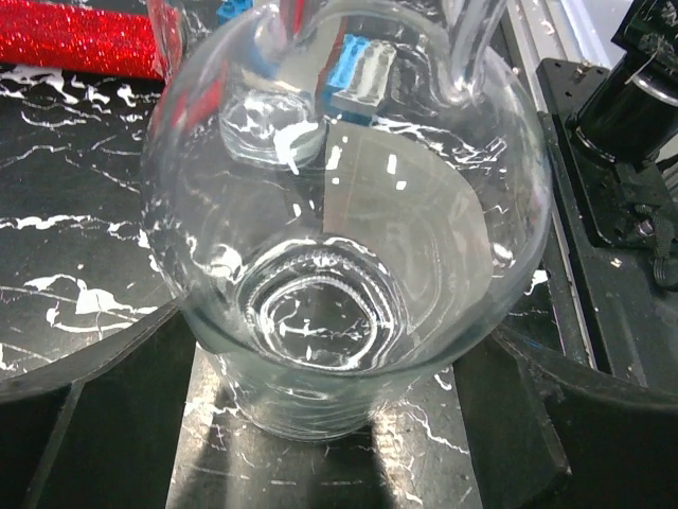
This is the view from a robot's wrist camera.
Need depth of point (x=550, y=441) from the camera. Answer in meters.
About 0.079 meters.

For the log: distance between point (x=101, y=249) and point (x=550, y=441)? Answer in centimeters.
About 22.6 centimeters.

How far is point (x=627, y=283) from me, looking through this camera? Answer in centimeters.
About 26.4 centimeters.

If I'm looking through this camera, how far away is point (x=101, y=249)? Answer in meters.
About 0.225 meters.

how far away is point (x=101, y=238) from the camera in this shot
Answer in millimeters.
About 228 millimeters.

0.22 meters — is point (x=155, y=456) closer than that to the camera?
Yes.

